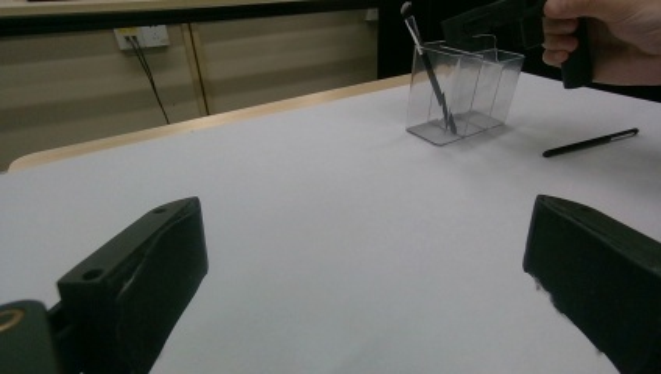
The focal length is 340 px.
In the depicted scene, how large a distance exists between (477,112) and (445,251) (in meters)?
0.22

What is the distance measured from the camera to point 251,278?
0.23 metres

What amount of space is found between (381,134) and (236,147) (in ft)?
0.56

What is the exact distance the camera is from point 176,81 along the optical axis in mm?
1340

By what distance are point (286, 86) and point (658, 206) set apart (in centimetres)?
149.7

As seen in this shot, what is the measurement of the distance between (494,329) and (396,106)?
358 mm

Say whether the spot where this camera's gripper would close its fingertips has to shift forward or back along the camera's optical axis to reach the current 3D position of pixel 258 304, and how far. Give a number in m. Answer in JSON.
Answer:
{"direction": "forward", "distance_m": 0.093}

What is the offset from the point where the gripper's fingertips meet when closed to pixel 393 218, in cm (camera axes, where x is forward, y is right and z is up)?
(16.3, 4.2, -1.8)

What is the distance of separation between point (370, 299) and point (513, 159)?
247mm

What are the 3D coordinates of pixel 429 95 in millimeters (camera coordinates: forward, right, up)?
(371, 108, 101)

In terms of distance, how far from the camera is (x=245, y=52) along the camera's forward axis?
4.697ft

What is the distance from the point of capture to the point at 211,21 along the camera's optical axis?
38.92 inches

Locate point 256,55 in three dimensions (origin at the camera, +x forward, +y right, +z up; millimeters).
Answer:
(1463, -323, 574)

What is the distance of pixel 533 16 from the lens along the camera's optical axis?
1.107 ft

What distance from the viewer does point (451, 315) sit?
200 mm

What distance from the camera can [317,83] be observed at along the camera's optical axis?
5.578 ft

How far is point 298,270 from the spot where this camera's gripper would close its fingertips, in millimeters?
131

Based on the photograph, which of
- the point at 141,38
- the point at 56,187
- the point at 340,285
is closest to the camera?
the point at 340,285

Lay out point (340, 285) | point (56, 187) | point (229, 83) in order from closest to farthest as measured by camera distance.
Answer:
point (340, 285), point (56, 187), point (229, 83)

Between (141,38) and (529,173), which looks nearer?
(529,173)

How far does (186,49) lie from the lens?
130.6 cm

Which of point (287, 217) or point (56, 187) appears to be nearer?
point (287, 217)

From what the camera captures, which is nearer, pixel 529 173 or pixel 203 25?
pixel 529 173

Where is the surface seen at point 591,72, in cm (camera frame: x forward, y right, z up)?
(33.0, 25.7, 11.3)

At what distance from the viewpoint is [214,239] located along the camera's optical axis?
25.7cm

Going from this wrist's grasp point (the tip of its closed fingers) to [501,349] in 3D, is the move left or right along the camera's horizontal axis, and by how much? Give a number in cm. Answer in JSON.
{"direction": "right", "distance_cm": 8.3}

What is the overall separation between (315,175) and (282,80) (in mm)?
1362
